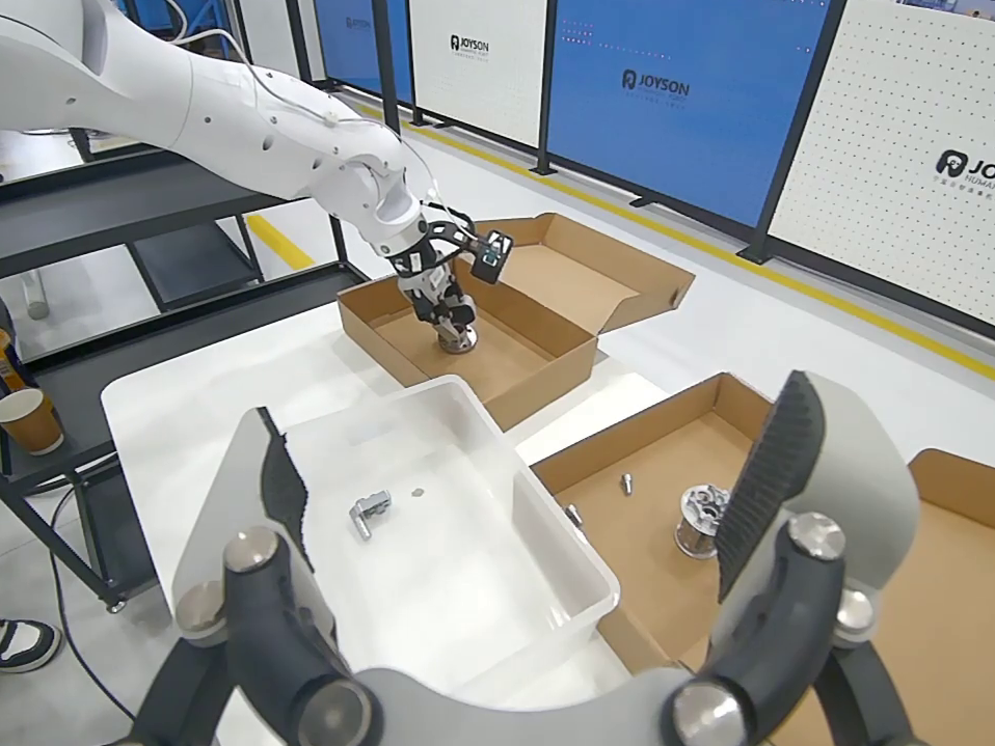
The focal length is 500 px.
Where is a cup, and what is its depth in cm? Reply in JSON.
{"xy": [27, 415], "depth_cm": 71.8}
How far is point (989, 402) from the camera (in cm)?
148.2
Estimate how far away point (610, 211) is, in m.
2.421
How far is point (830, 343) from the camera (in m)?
1.674
